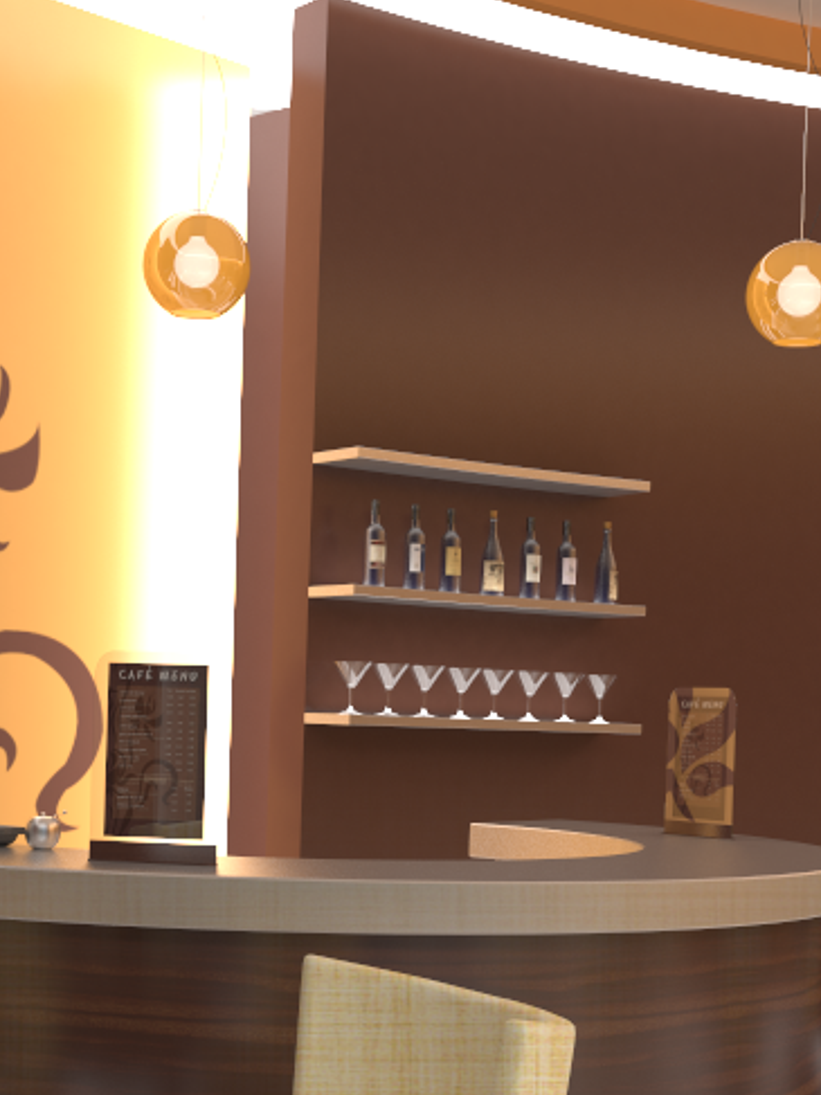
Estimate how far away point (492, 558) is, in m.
6.914
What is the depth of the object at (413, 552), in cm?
675.6
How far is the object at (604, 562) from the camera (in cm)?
720.4
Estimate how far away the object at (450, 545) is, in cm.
684.8
